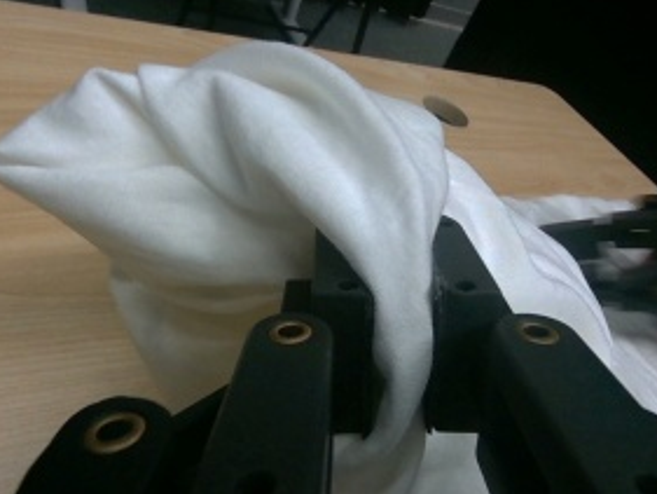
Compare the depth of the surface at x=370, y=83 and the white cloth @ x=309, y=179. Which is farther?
The surface at x=370, y=83.
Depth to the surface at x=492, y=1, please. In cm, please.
Approx. 140.0 cm.
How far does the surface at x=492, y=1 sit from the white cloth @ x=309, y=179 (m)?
Approx. 1.547 m.
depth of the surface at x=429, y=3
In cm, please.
Approx. 231.9 cm.
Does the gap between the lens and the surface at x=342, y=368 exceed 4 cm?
Yes.
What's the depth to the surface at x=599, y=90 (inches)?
Approx. 42.5 in.
